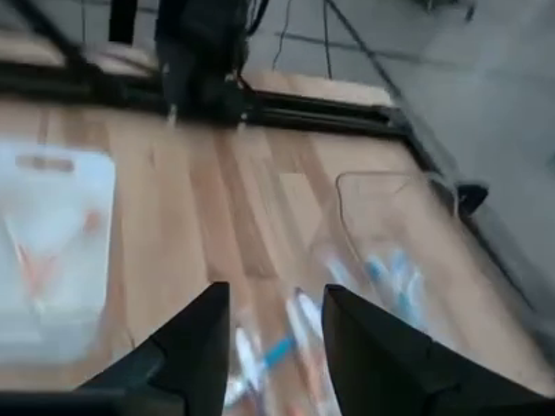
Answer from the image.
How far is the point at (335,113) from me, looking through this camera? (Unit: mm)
I'd say 795 mm.
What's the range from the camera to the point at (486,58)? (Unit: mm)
The depth is 4082 mm.
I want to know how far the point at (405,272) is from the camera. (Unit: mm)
I'd say 588 mm.
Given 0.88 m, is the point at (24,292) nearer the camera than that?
yes
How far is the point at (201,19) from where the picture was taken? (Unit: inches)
It's about 22.8 in away.
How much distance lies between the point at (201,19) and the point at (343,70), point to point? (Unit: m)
~2.524 m
